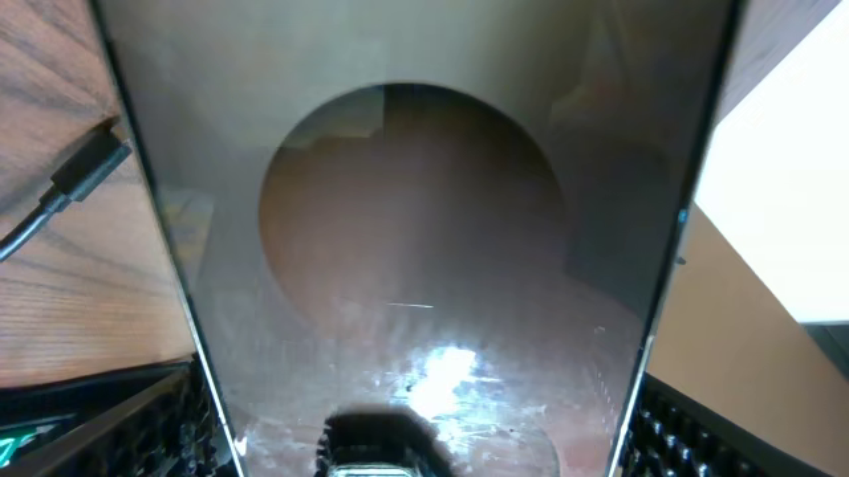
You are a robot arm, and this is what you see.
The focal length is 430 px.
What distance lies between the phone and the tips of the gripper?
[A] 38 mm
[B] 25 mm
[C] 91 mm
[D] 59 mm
D

